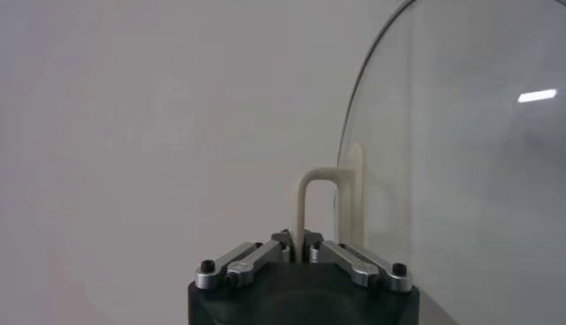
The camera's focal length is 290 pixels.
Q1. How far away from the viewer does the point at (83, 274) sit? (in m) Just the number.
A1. 0.594

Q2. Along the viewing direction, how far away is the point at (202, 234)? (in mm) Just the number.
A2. 590

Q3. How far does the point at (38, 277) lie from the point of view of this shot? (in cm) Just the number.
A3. 59.7

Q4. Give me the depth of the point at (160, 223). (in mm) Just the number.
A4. 589

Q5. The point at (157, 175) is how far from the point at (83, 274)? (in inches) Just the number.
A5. 10.1

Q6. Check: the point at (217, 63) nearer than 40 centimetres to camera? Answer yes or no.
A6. No.

